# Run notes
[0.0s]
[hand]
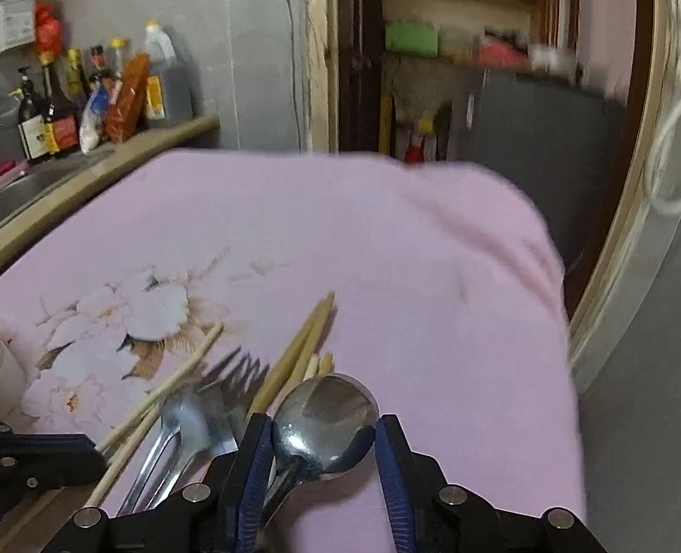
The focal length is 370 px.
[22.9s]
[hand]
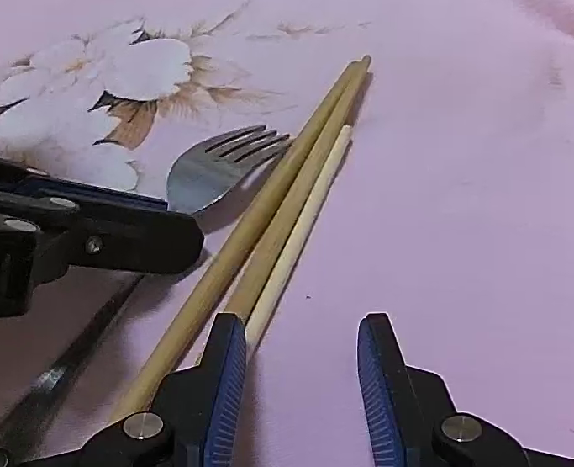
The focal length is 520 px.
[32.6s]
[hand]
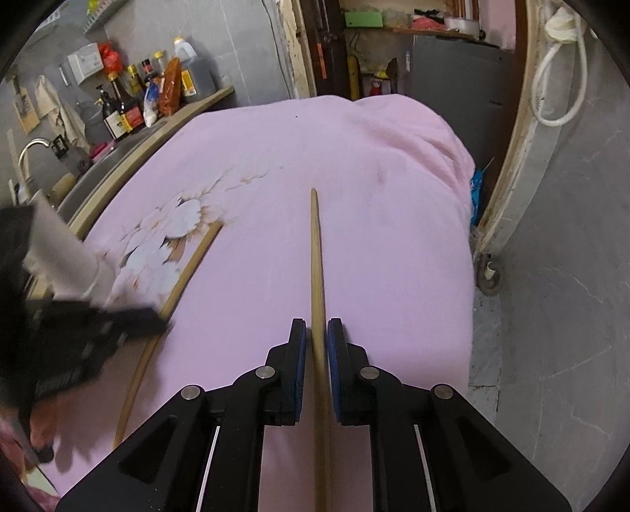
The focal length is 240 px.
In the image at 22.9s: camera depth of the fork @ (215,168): 0.177 m
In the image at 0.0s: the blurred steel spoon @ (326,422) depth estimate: 0.123 m
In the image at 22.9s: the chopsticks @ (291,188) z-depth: 0.178 m
